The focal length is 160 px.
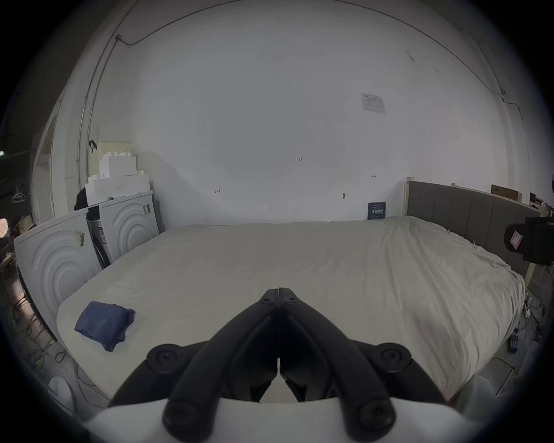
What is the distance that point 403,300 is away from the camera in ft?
1.121

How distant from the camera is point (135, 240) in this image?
907 mm

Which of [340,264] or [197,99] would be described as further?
[197,99]

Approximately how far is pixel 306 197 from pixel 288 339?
1.180 meters

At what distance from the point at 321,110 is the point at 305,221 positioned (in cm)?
86.5

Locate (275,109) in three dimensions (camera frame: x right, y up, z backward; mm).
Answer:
(-12, 846, -1041)

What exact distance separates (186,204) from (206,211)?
20.7cm

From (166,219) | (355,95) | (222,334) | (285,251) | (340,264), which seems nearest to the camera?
(222,334)

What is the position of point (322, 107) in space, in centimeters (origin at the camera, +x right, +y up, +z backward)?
(34.4, 87.4, -101.8)

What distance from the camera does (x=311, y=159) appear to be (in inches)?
44.80

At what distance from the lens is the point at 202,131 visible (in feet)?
3.599

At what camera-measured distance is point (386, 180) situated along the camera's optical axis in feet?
3.746

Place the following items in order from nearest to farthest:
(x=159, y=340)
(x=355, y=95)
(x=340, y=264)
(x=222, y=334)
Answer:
1. (x=222, y=334)
2. (x=159, y=340)
3. (x=340, y=264)
4. (x=355, y=95)

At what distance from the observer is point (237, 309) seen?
0.397 metres

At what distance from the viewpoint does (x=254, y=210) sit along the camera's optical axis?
4.111 feet

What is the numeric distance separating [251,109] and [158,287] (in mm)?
1259

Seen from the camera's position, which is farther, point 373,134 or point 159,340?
point 373,134

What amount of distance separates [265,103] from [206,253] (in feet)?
3.658

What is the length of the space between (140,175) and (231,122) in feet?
2.864

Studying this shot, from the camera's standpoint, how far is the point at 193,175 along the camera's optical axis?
1.195m

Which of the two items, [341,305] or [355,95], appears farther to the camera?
[355,95]

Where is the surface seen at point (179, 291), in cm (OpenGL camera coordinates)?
(-32.8, -23.2, -45.8)

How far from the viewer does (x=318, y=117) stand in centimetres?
104.5
